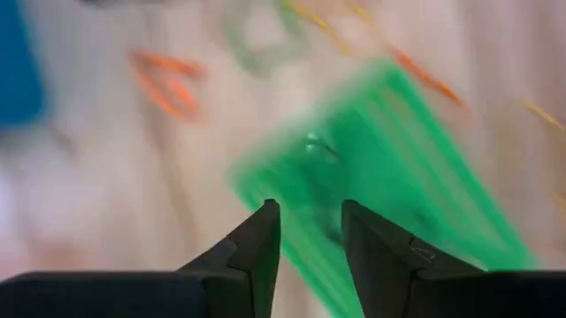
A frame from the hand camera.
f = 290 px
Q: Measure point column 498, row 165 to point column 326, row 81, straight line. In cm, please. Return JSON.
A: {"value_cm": 14.8}
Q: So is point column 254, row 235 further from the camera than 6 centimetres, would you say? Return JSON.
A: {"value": true}
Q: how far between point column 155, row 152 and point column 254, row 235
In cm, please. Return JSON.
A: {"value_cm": 16.0}
